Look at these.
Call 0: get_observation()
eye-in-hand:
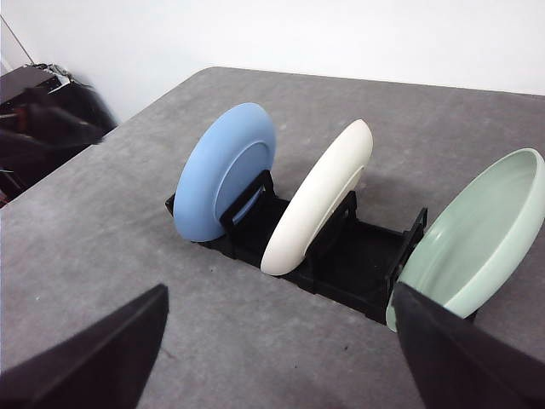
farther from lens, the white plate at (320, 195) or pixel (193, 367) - Pixel (193, 367).
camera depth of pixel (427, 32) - 66.8 cm.
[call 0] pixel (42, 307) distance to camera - 55.8 cm.
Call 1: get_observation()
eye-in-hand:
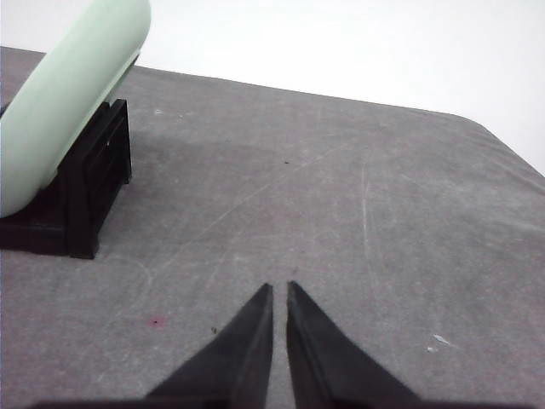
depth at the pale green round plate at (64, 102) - 19.9 cm.
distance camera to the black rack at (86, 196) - 25.5 cm.
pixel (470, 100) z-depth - 70.3 cm.
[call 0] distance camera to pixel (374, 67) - 77.8 cm.
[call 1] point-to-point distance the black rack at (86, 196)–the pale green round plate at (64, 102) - 7.5 cm.
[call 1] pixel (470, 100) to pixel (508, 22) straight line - 13.5 cm.
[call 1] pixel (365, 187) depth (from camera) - 43.5 cm.
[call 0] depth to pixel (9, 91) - 155.4 cm.
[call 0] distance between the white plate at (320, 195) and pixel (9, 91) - 172.4 cm.
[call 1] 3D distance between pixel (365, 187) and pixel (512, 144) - 48.4 cm.
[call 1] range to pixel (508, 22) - 63.3 cm.
